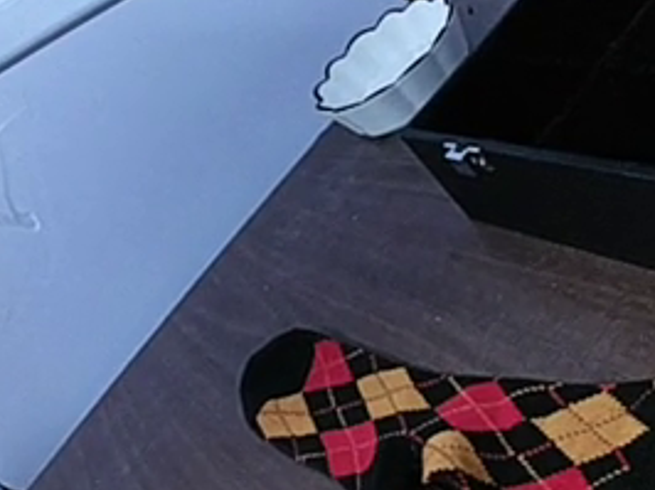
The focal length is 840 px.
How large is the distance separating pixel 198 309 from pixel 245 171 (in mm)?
164

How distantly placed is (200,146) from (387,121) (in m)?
0.20

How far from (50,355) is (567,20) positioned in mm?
531

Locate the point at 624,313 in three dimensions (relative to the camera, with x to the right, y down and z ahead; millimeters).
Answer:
(139, 34, 377)

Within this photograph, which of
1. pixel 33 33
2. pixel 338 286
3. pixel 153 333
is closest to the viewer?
pixel 33 33

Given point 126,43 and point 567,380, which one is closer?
point 567,380

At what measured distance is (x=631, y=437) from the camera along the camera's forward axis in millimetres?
324

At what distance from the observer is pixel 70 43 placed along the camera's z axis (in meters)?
0.70

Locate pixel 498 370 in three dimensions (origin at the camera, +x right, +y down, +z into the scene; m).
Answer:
(0.085, 0.063, 0.410)

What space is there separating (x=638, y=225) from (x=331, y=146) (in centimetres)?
40.4

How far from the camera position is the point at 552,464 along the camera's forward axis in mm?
342

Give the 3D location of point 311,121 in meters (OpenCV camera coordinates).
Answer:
(-0.016, -0.120, 0.811)

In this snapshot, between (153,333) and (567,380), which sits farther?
(153,333)

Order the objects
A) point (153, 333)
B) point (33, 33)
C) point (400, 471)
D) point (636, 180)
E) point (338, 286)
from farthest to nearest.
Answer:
1. point (153, 333)
2. point (338, 286)
3. point (400, 471)
4. point (33, 33)
5. point (636, 180)

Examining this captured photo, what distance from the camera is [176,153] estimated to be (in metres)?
0.76

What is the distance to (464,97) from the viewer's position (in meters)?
0.48

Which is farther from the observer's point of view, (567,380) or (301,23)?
(301,23)

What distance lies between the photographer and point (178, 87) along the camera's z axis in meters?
0.75

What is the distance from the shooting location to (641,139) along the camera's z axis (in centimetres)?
38.7

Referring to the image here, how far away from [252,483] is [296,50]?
45.4 centimetres

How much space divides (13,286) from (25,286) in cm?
1.1

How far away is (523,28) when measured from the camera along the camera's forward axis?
48.6cm

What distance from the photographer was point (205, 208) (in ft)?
2.55
